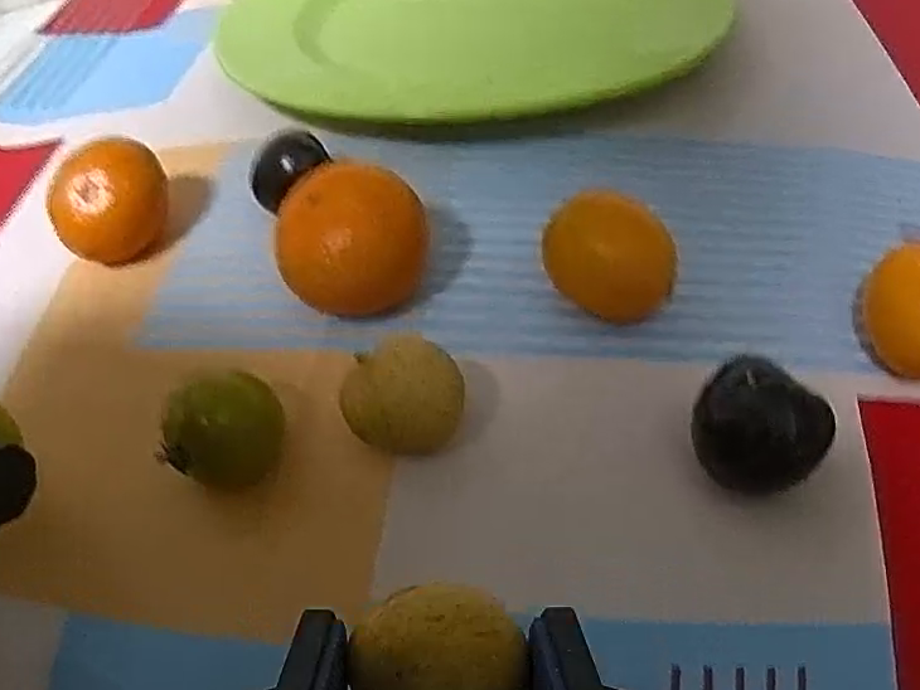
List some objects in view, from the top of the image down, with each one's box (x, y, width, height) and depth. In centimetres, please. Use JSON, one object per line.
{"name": "dark purple fruit", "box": [251, 130, 79, 85], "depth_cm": 21.9}
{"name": "orange fruit", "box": [47, 137, 122, 129], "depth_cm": 21.0}
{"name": "orange fruit", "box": [273, 161, 157, 156], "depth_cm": 18.1}
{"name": "orange fruit", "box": [542, 189, 136, 135], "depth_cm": 17.6}
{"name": "dark purple fruit", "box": [691, 355, 146, 140], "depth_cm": 14.6}

